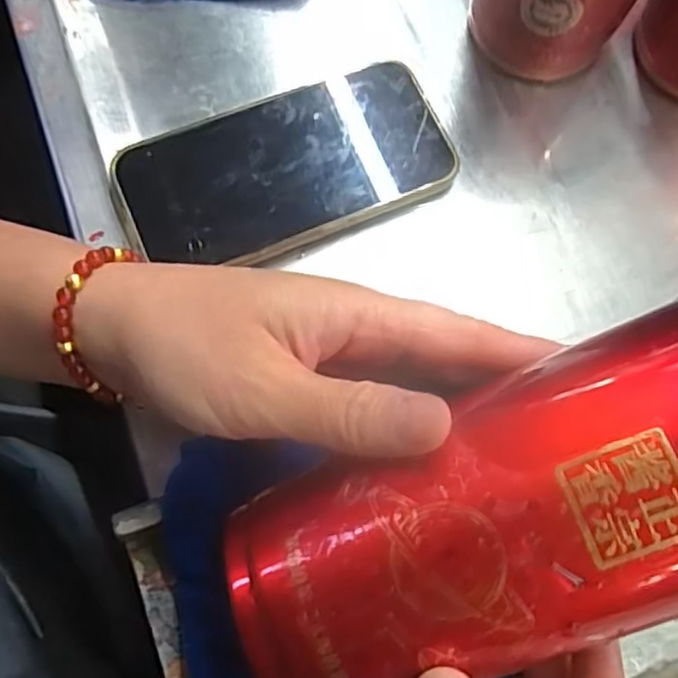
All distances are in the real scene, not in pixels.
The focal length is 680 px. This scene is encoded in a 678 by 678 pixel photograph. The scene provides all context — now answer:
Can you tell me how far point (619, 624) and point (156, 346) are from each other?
159 millimetres

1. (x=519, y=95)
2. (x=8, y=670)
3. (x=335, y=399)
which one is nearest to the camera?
(x=335, y=399)

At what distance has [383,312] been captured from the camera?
22.2cm

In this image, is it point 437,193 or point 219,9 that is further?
point 219,9

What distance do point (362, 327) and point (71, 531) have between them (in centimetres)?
22.2

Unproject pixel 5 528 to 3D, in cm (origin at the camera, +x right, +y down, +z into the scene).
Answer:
(-17.0, 9.7, 34.5)

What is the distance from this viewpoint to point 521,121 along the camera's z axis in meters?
0.363

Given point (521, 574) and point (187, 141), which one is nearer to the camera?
point (521, 574)

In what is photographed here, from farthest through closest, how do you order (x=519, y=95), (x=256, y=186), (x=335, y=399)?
(x=519, y=95)
(x=256, y=186)
(x=335, y=399)

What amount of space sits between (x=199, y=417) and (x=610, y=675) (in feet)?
0.504

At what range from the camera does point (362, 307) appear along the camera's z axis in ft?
0.724

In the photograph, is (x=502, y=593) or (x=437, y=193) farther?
(x=437, y=193)

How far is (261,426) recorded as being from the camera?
0.205m

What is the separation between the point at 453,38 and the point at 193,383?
26.6cm

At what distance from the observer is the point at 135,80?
35.5 cm

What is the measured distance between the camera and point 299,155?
0.333 metres

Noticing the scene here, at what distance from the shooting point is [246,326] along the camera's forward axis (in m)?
0.208

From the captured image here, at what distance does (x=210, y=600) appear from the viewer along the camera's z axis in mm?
249

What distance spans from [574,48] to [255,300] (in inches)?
9.10

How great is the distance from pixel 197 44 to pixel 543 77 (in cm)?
18.6

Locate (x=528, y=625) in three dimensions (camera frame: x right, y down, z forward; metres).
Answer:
(0.050, 0.076, 0.179)

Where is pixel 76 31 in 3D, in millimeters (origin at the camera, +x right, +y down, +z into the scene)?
(-139, -163, 358)

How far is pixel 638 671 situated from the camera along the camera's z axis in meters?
0.280
